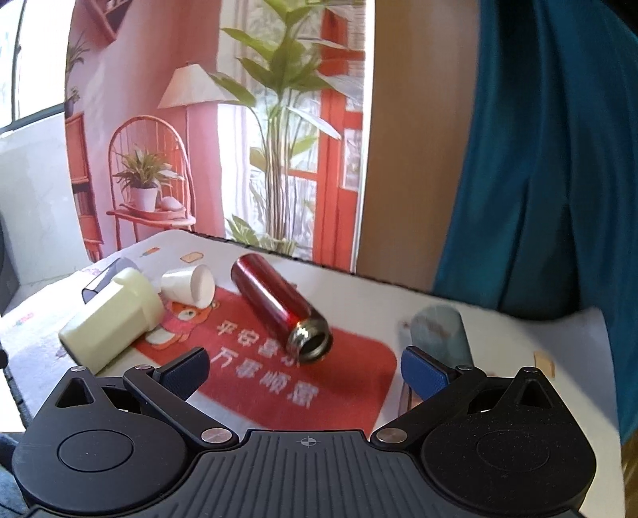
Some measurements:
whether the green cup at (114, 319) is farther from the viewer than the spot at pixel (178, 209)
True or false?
false

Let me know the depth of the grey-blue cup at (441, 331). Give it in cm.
about 30.5 cm

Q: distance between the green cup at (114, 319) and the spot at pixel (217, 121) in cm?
about 61.6 cm

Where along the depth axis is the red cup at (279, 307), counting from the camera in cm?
about 34.8 cm

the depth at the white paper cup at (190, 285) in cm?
about 38.9 cm

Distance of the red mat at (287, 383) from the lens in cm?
about 31.3 cm

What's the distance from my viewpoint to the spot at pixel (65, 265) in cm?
about 142.2 cm

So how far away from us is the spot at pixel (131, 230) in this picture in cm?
about 98.7 cm

